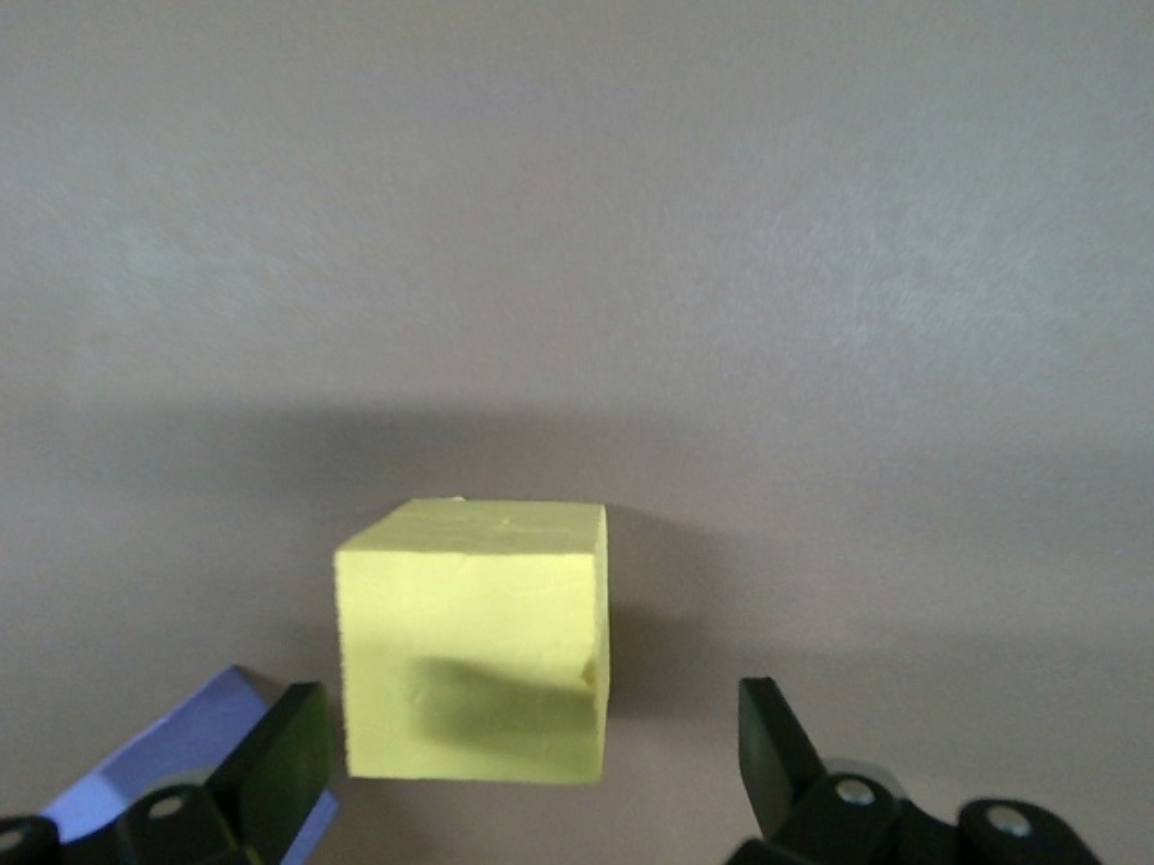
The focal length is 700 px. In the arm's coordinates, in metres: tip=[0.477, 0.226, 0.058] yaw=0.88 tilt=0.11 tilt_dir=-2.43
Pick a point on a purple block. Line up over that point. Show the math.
Purple block: pixel (201, 739)
Spot straight below the gripper: (535, 686)
Offset right in the picture ~ -0.109 m
Offset up in the picture ~ -0.036 m
Picture right, in the arm's axes = (cos(yaw), sin(yaw)) = (cos(0.88), sin(0.88)) = (0.637, 0.771)
Picture up, in the arm's axes = (-sin(yaw), cos(yaw)) = (-0.771, 0.637)
Move = offset right * picture right + offset up * picture up = -0.109 * (0.637, 0.771) + (-0.036) * (-0.771, 0.637) = (-0.042, -0.107) m
New position = tip + move = (0.477, 0.226) + (-0.042, -0.107) = (0.435, 0.119) m
Distance to move = sqrt((-0.042)**2 + (-0.107)**2) = 0.115 m
Already lined up (within 0.02 m)? 0.115 >= 0.02, so no
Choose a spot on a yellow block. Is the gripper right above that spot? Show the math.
Yellow block: pixel (473, 638)
Spot straight below the gripper: (535, 686)
Offset right in the picture ~ -0.016 m
Offset up in the picture ~ 0.011 m
Picture right, in the arm's axes = (cos(yaw), sin(yaw)) = (cos(0.88), sin(0.88)) = (0.637, 0.771)
Picture up, in the arm's axes = (-sin(yaw), cos(yaw)) = (-0.771, 0.637)
Move = offset right * picture right + offset up * picture up = -0.016 * (0.637, 0.771) + 0.011 * (-0.771, 0.637) = (-0.019, -0.005) m
New position = tip + move = (0.477, 0.226) + (-0.019, -0.005) = (0.458, 0.221) m
Distance to move = sqrt((-0.019)**2 + (-0.005)**2) = 0.01965 m
Lined up (within 0.02 m)? 0.01965 < 0.02, so yes
